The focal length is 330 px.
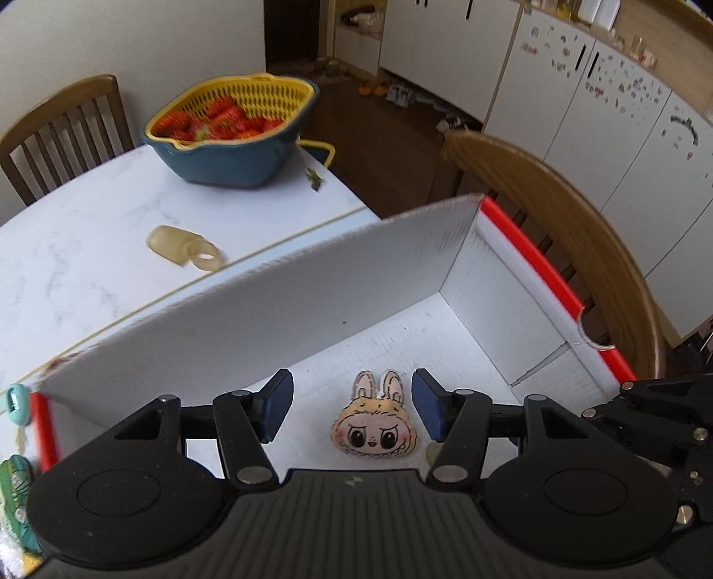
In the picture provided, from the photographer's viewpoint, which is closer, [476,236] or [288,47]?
[476,236]

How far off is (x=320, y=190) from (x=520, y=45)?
5.472ft

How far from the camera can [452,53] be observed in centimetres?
152.1

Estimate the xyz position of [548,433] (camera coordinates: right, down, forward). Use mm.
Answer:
(56, 39, 78)

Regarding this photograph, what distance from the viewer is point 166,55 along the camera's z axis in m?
0.73

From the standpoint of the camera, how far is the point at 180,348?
0.495 feet

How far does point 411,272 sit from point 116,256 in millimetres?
286

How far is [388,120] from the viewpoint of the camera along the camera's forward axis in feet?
6.29

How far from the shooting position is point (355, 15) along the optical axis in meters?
1.98

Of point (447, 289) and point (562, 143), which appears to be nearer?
point (447, 289)

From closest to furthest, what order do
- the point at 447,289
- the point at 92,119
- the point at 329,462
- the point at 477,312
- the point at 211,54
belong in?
1. the point at 329,462
2. the point at 477,312
3. the point at 447,289
4. the point at 92,119
5. the point at 211,54

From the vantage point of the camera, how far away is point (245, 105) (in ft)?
1.22

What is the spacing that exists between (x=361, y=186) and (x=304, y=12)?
1.98m

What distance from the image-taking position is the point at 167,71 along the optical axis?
0.77 metres

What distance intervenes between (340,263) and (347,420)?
9.4 cm

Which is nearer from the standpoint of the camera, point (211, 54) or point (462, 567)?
point (462, 567)

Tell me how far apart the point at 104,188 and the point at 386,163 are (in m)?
1.50

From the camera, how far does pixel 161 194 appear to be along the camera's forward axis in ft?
1.07

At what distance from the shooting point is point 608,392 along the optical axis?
0.15 metres

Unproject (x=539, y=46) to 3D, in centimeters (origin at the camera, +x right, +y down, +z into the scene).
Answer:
(90.7, -121.9, 108.8)

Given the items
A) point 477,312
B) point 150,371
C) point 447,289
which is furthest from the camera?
point 447,289

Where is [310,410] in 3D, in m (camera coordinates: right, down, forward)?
(-0.030, 0.078, 0.219)

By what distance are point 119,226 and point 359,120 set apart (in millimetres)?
1907
